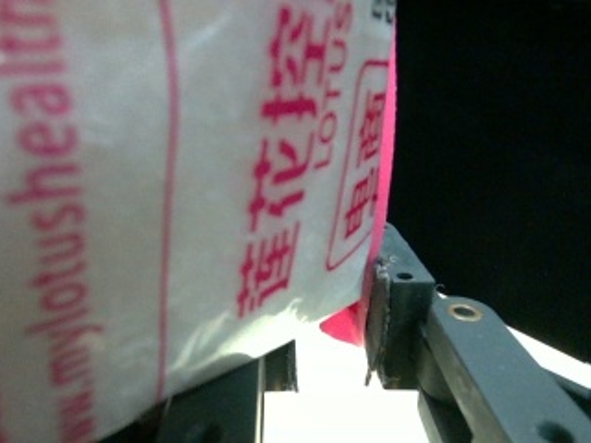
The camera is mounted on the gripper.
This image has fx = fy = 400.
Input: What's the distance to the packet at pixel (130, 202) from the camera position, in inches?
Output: About 2in
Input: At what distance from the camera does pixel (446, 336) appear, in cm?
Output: About 7cm
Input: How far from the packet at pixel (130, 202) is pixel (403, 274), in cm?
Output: About 6cm
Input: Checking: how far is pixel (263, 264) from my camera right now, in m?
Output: About 0.06m
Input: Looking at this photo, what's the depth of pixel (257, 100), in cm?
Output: About 5cm
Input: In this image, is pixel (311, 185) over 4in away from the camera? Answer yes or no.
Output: No
